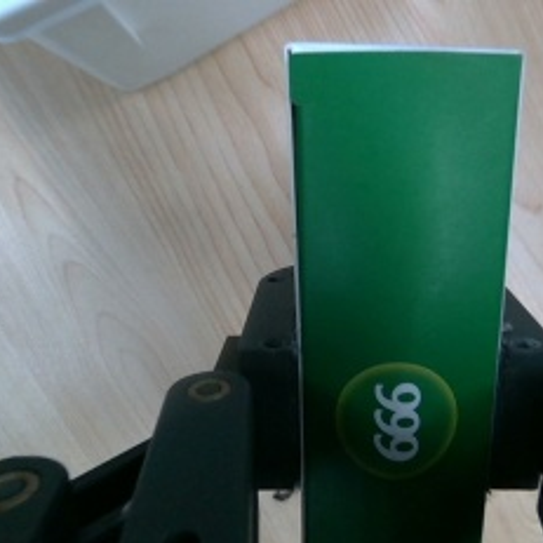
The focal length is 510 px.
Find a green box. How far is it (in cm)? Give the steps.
Position in the image: (403, 111)
Edges: (299, 304), (501, 304)
Size in pixels = 501 - 299 = 202 px
True size ~ 2.8 cm
Distance = focal length * true size / size in pixels = 510 * 2.8 / 202 = 7.1 cm
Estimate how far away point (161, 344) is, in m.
0.260
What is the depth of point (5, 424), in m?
0.260
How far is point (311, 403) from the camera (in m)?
0.074
